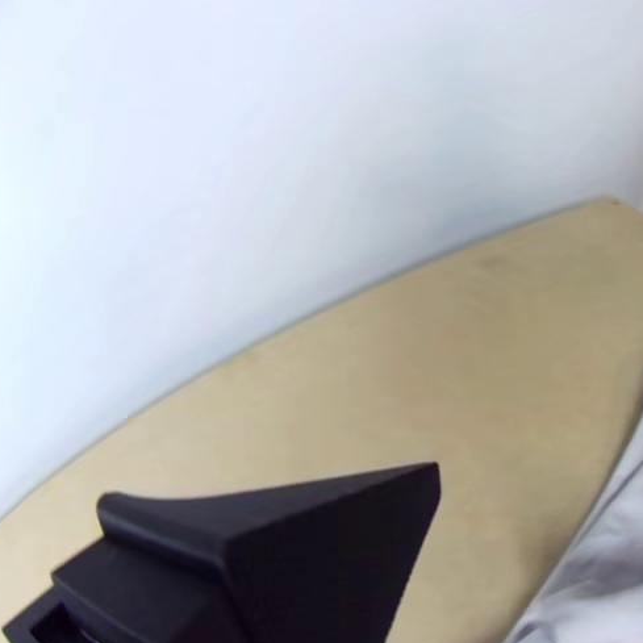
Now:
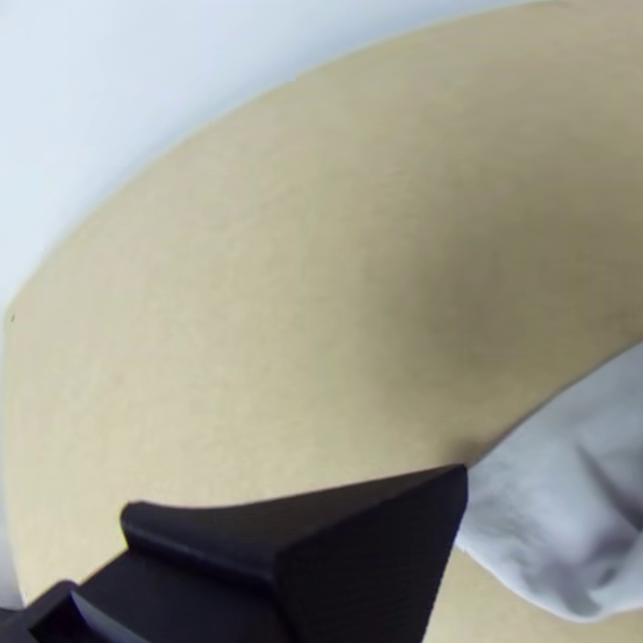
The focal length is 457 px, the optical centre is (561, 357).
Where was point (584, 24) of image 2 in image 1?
[257, 406]
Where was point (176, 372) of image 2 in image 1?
out of view
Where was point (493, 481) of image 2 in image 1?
out of view
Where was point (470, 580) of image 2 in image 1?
out of view
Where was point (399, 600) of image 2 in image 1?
on the gripper
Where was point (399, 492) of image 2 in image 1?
on the gripper
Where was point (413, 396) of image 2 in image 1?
out of view
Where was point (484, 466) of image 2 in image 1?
out of view
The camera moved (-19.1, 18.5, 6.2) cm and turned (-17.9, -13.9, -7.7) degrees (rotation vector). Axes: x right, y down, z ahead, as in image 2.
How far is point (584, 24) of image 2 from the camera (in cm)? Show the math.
Same point in image 1: (257, 406)
Lens distortion: too large to triangulate
Depth ≈ 30.9 cm
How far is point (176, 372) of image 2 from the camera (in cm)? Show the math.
Same point in image 1: out of view, so can't triangulate
Depth ≈ 16.3 cm
